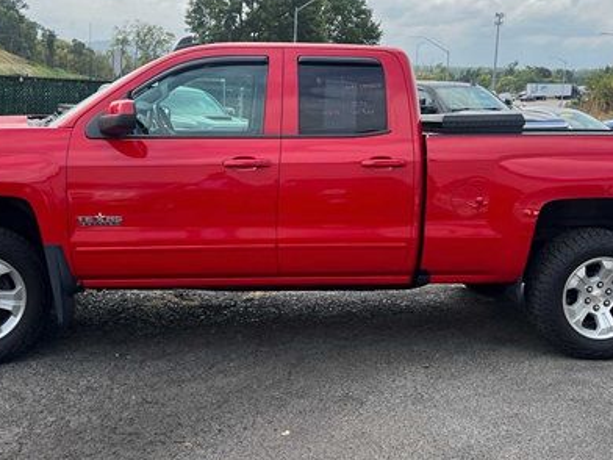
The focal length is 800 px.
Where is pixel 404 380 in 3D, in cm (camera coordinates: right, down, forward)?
(57, 89, 477)

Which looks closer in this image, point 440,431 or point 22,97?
point 440,431

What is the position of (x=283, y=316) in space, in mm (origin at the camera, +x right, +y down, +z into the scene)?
(-168, 639, 5972)

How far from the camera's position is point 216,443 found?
3.92 metres

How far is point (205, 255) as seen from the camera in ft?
15.9

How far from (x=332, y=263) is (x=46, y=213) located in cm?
173

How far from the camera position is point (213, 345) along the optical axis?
5.29 meters

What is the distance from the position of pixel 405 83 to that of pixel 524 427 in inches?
86.0

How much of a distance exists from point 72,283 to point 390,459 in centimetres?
218

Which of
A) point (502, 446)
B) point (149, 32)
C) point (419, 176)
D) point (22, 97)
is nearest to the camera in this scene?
point (502, 446)

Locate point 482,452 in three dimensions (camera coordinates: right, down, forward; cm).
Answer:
(84, 106, 390)

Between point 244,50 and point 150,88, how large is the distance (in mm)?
624

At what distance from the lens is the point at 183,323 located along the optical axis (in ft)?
18.8

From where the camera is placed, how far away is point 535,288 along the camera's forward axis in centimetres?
515

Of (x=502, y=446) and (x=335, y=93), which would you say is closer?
(x=502, y=446)

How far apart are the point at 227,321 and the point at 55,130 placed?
1.88 m

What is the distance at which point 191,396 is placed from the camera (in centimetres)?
446

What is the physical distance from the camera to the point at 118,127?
15.0 ft

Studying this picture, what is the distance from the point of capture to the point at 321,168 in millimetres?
4822

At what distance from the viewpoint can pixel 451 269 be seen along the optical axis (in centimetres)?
510

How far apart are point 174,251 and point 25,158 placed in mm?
1008

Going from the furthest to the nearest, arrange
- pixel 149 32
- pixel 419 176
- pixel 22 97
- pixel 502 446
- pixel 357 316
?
pixel 149 32, pixel 22 97, pixel 357 316, pixel 419 176, pixel 502 446

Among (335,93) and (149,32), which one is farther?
(149,32)
